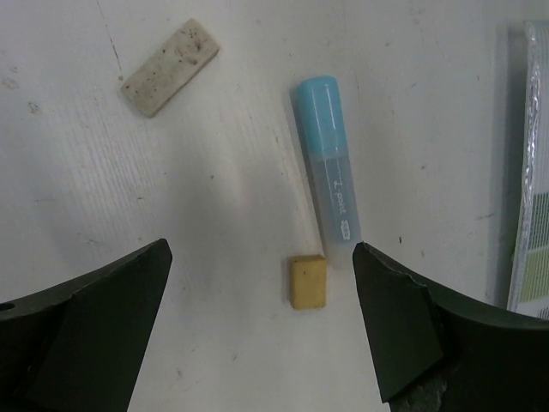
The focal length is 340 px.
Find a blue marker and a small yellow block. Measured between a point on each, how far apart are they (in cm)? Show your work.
Blue marker: at (328, 167), depth ≈ 19.6 cm
Small yellow block: at (308, 280), depth ≈ 21.3 cm
Gap across the image ≈ 7.0 cm
Depth gap = 21.3 - 19.6 = 1.7 cm
Total distance = √(gap across the image² + depth gap²) = √(7.0² + 1.7²) = 7.2 cm
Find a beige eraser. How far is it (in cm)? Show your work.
Position in the image: (169, 68)
Opposite edges: (133, 105), (206, 31)
Apparent span = √((206 - 133)² + (105 - 31)²) = 104 px
Actual span ≈ 5.5 cm
Depth = focal length × actual span / apparent span = 340 × 5.5 / 104 = 18.0 cm
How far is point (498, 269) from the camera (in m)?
0.252
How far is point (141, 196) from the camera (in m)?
0.196
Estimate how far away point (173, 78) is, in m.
0.177
